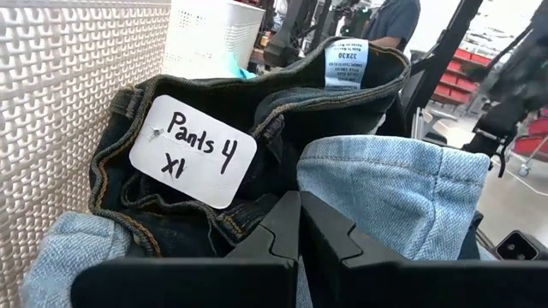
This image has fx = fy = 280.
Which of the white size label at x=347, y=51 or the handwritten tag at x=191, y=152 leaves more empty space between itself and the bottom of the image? the white size label
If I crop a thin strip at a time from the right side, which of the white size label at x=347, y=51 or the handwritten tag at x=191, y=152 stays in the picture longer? the handwritten tag
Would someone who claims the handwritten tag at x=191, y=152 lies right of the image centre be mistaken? yes
